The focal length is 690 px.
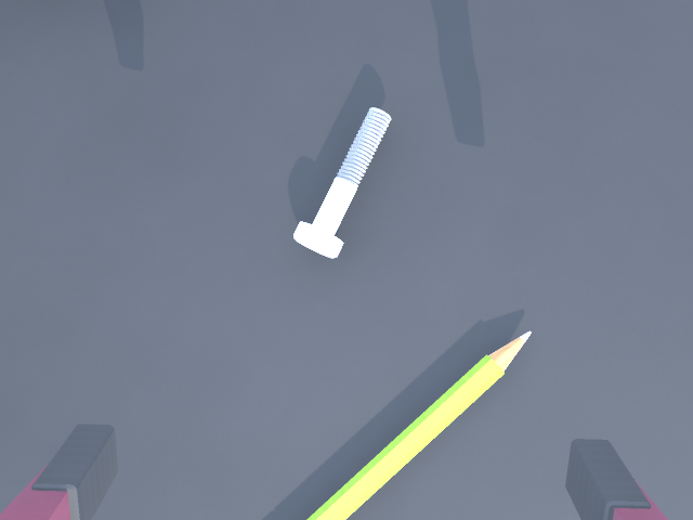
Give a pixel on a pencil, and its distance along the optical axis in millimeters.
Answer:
(419, 433), 200 millimeters

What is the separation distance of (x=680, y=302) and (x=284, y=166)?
0.129 meters

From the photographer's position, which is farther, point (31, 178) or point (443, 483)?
point (31, 178)

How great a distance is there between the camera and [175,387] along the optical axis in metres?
0.220

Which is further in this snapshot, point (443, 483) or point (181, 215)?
point (181, 215)

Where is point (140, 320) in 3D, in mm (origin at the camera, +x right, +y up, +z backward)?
(-67, -20, -227)

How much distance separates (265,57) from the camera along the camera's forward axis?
0.785ft

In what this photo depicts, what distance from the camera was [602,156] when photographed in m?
0.215

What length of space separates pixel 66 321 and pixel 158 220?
1.78 inches

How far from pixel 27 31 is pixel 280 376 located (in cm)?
16.0

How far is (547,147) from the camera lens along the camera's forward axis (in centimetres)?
21.8

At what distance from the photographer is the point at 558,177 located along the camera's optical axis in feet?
0.707

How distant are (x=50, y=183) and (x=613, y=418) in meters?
0.199

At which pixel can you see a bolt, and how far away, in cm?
(343, 187), 21.3 cm

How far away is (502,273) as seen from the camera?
21.2 centimetres

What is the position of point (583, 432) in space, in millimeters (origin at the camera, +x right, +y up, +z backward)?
(68, -50, -199)

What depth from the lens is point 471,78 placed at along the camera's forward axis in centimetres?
22.6

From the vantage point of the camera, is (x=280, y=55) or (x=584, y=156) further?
(x=280, y=55)

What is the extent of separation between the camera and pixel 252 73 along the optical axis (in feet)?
0.783
